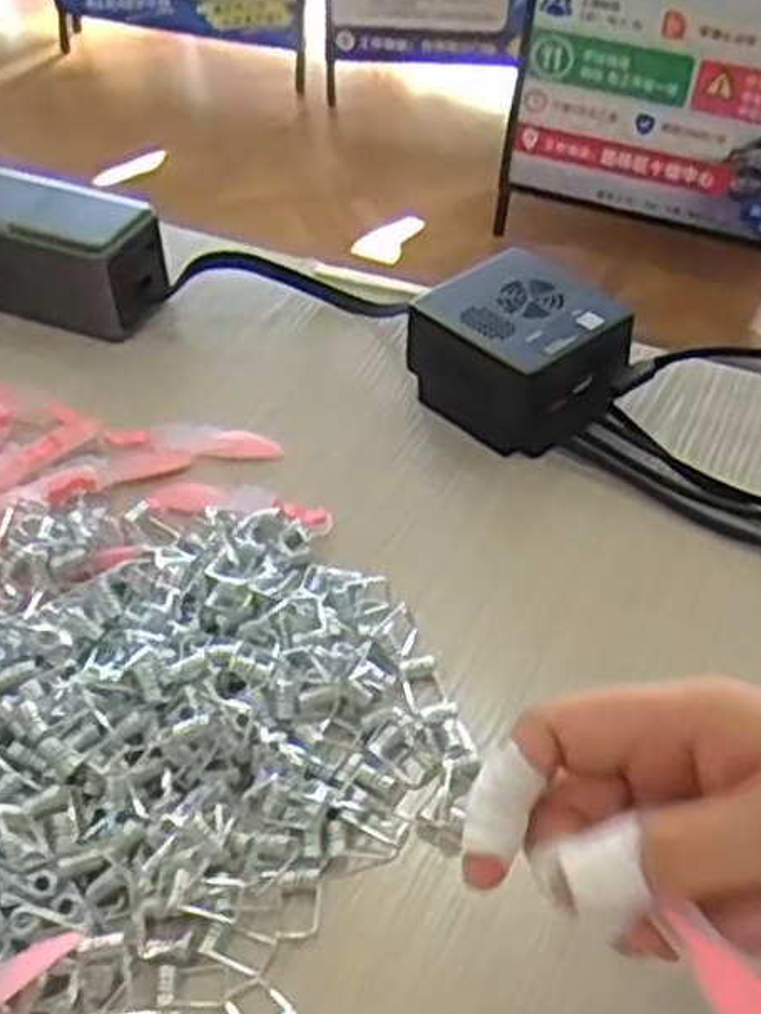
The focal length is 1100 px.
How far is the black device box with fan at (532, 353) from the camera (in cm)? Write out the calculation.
Edge pixels: (423, 295), (606, 404)
Actual size ~ 9.8 cm
Size in pixels = sqrt((606 - 423)**2 + (404 - 295)**2) = 213 px
Distance = focal length * actual size / size in pixels = 1100 * 9.8 / 213 = 50.6 cm
